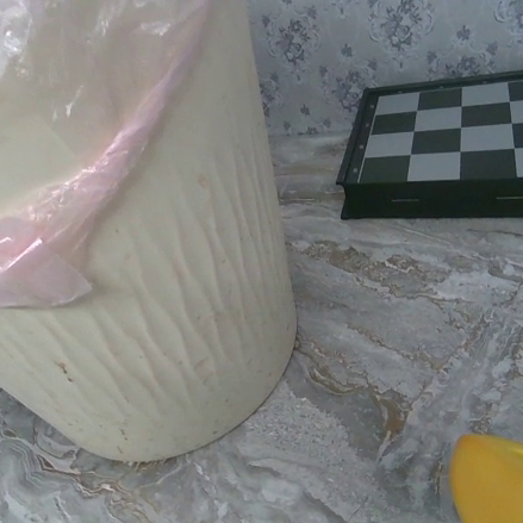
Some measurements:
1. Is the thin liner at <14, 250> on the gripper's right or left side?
Left.
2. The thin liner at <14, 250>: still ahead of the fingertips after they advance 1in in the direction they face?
Yes.
